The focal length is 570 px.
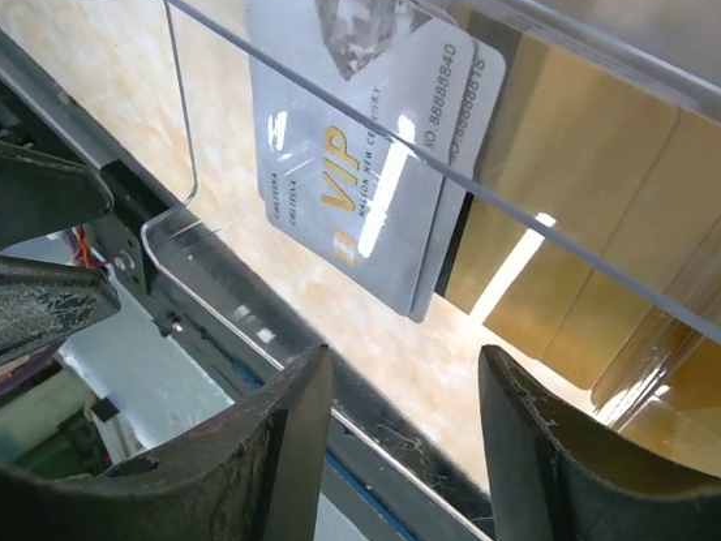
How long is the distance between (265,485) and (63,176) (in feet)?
0.32

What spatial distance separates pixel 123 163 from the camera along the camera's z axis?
1.100ft

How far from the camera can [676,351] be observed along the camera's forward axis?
0.11 meters

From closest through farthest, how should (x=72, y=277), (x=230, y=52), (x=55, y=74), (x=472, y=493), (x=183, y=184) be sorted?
(x=72, y=277) < (x=230, y=52) < (x=472, y=493) < (x=183, y=184) < (x=55, y=74)

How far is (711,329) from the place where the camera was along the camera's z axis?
0.326 feet

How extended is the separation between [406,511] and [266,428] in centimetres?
25.9

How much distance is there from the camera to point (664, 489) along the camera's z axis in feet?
0.19

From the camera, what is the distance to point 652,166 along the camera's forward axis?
110mm

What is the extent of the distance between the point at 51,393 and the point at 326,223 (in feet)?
19.59

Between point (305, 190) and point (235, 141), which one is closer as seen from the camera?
point (305, 190)

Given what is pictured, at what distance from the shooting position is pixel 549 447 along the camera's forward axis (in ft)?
0.26

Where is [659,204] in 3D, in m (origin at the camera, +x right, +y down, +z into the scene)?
(0.063, -0.014, 0.113)

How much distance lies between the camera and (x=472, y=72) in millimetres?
108

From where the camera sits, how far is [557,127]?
0.12 metres

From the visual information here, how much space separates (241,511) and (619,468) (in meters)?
0.05

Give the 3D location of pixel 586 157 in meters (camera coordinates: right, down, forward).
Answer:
(0.049, -0.025, 0.118)

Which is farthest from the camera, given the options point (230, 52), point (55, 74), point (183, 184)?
point (55, 74)

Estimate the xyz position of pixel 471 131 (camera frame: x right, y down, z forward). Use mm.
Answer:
(23, -29, 116)

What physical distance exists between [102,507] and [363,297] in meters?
0.19

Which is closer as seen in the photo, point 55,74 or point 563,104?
point 563,104

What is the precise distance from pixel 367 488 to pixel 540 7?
0.29 meters

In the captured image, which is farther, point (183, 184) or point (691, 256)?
point (183, 184)

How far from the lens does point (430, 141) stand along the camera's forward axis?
0.12m
